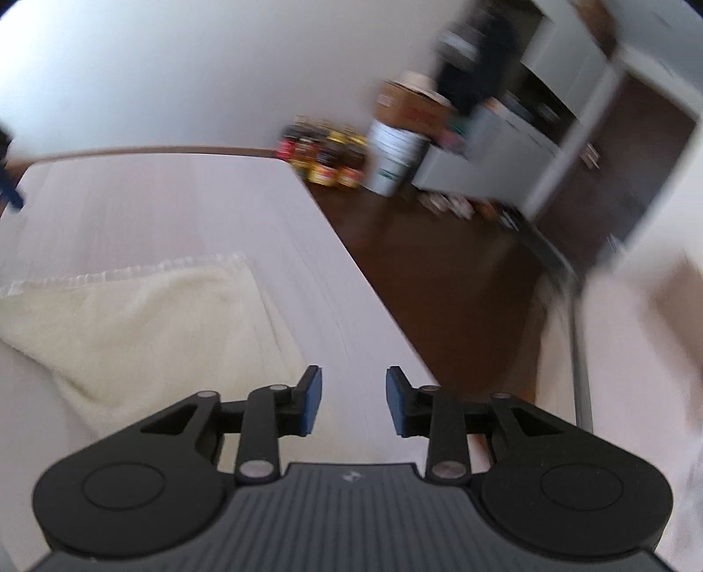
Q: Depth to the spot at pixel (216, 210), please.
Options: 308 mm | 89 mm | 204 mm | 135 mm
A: 308 mm
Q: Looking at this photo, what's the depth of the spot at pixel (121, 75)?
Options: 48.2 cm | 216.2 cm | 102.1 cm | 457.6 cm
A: 102.1 cm
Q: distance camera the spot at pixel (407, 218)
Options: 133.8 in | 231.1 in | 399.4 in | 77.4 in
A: 77.4 in
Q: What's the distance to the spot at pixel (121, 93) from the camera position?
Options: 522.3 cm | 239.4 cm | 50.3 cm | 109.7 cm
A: 109.7 cm
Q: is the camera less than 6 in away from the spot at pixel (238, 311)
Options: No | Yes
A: No
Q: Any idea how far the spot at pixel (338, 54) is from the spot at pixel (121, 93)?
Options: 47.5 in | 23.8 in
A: 47.5 in
